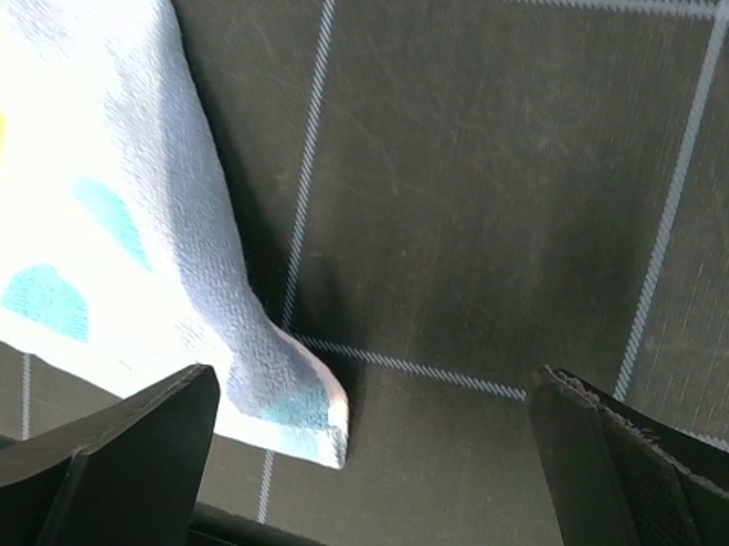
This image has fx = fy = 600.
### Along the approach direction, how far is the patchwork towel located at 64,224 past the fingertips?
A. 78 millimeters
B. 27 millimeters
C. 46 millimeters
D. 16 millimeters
A

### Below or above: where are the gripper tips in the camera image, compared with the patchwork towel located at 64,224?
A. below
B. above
A

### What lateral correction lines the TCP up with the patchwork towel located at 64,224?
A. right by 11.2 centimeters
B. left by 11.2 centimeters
B

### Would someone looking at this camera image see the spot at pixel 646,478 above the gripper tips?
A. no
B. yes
A

